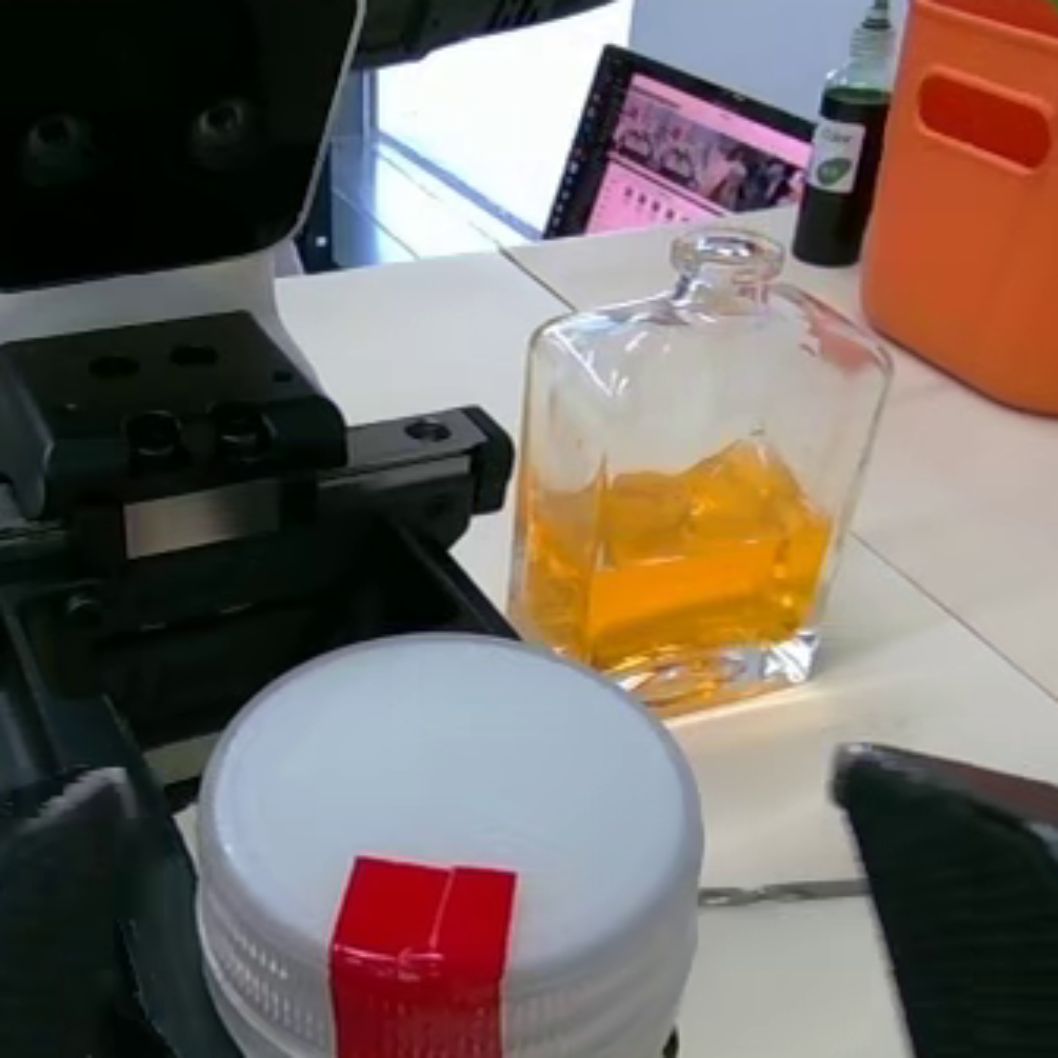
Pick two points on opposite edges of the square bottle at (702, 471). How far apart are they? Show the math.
Physical size ≈ 9.9 cm
Edge pixels: (521, 421), (850, 513)
Size in pixels = √((850 − 521)² + (513 − 421)²) = 342 px
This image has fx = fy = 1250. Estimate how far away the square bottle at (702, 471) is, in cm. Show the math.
Distance from the camera = focal length × physical size / size in pixels = 1250 × 9.9 / 342 = 36.2 cm
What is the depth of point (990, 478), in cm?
50.8
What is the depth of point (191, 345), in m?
0.16
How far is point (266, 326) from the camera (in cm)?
17.1
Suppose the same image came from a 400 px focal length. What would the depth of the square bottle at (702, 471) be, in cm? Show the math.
Distance from the camera = focal length × physical size / size in pixels = 400 × 9.9 / 342 = 11.6 cm
